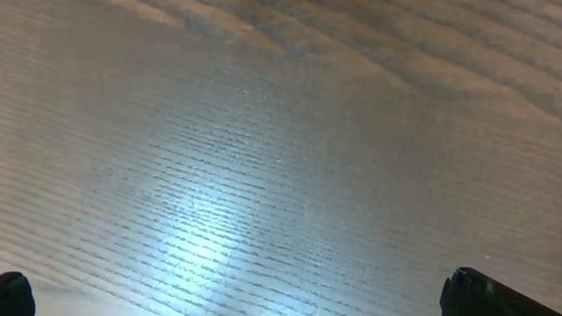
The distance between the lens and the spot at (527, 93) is 26 centimeters.
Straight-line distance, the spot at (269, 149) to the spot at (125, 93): 9 centimeters.
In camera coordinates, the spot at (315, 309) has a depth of 28 centimeters.
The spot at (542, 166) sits 27 centimeters from the camera.
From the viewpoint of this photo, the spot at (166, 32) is 25 centimeters away.
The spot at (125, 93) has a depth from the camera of 25 centimeters.
